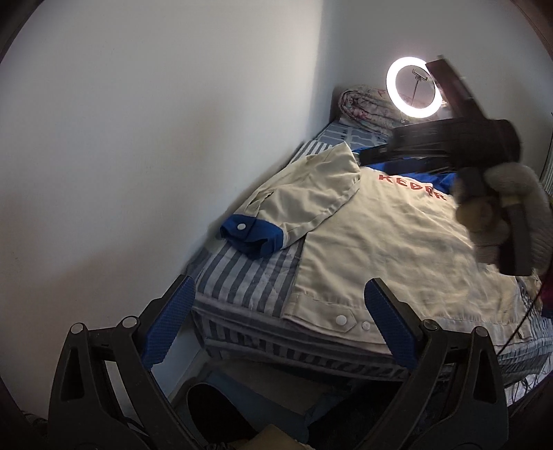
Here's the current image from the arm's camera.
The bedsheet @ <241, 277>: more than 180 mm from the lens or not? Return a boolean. True
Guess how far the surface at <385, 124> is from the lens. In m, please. 1.244 m.
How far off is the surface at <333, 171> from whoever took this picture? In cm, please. 55.5 cm.
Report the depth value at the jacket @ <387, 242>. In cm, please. 38.8 cm.
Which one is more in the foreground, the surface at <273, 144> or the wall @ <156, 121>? The wall @ <156, 121>.
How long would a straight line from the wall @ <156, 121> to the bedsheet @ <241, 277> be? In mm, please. 255 mm.
